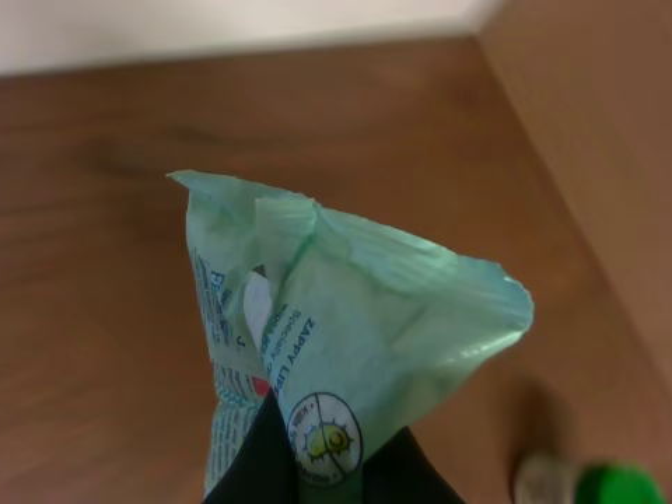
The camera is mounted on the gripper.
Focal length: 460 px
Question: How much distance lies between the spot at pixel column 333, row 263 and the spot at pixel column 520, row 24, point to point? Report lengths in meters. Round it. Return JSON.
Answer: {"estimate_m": 0.56}

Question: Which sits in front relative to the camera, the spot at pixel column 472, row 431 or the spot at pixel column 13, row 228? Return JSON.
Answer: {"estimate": "spot at pixel column 13, row 228"}

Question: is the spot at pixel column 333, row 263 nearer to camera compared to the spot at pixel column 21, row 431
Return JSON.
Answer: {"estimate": true}

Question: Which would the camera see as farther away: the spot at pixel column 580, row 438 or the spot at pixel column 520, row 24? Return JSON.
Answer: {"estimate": "spot at pixel column 520, row 24"}

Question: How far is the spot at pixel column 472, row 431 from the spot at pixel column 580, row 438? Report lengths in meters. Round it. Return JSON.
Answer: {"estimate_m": 0.13}

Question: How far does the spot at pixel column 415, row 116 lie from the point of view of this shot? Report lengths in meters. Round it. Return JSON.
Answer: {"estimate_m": 0.50}

